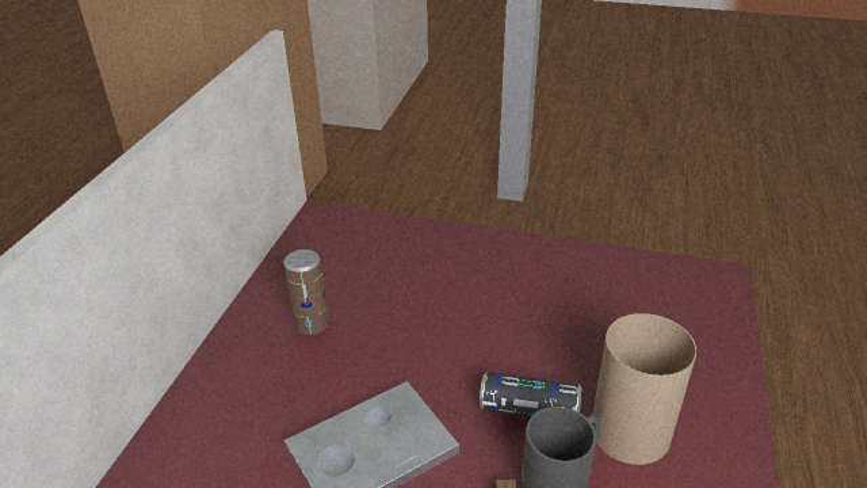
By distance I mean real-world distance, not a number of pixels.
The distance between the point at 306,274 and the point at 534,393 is 36.8 cm.
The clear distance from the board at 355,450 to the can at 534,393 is 5.9 cm.
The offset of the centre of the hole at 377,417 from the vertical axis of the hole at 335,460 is 8.5 cm.
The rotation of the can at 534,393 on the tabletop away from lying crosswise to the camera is 11°.
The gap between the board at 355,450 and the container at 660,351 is 18.2 cm.
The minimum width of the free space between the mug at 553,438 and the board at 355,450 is 9.0 cm.
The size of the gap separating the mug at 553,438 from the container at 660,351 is 2.0 cm.
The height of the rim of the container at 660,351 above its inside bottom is 15.8 cm.
